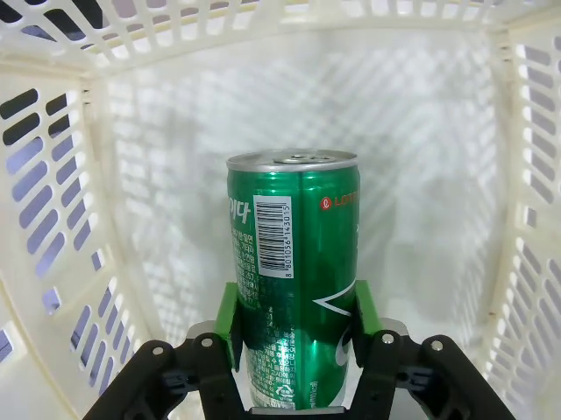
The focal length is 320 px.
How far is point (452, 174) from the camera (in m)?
0.154
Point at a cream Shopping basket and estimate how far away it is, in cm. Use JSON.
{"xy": [132, 167], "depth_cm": 16.1}
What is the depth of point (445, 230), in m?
0.164
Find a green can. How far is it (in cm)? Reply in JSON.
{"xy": [294, 280], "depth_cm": 11.1}
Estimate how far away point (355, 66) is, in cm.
14.1
